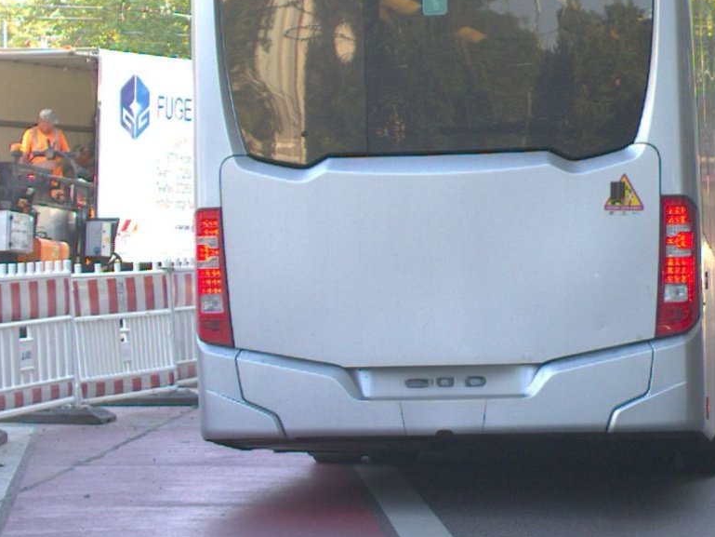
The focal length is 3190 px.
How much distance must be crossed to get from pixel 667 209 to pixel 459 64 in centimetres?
119

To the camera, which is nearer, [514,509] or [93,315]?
[514,509]

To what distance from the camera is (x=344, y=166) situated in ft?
49.6

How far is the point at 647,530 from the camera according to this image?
15189 mm

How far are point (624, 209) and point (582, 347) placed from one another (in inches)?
26.6

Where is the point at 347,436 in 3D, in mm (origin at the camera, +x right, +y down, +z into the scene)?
(-47, 790, 15155)

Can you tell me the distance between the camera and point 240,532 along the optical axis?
14945 millimetres

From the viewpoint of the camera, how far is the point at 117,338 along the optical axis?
2250cm

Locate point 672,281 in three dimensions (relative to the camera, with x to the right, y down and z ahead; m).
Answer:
(1.48, 0.06, 14.92)

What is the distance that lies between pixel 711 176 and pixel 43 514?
373cm

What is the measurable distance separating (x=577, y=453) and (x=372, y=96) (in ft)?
10.6

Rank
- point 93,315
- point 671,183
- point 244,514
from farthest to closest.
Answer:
point 93,315, point 244,514, point 671,183

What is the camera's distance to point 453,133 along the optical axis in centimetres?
1505

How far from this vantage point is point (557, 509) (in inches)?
641

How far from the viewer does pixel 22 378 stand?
2040 centimetres

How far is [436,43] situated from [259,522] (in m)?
2.46

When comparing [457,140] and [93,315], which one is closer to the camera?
[457,140]

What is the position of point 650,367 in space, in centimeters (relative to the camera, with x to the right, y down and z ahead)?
(137, 46, 1486)

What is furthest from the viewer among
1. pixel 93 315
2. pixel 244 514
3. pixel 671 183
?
pixel 93 315

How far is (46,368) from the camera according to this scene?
20.9 m

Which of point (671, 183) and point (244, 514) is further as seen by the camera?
point (244, 514)

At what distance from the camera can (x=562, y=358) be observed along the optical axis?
15.0 metres

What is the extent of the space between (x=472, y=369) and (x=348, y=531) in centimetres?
96
